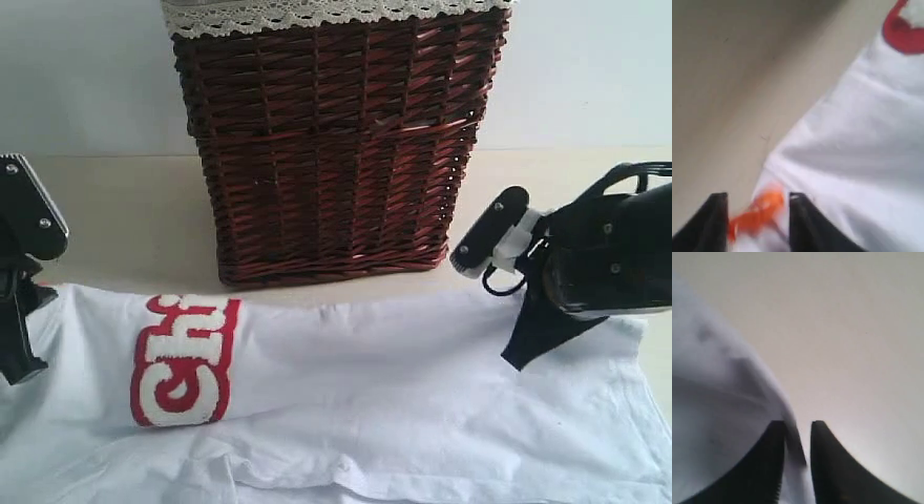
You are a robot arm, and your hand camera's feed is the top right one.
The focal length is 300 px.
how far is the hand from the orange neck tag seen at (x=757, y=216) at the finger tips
about 14.5 cm
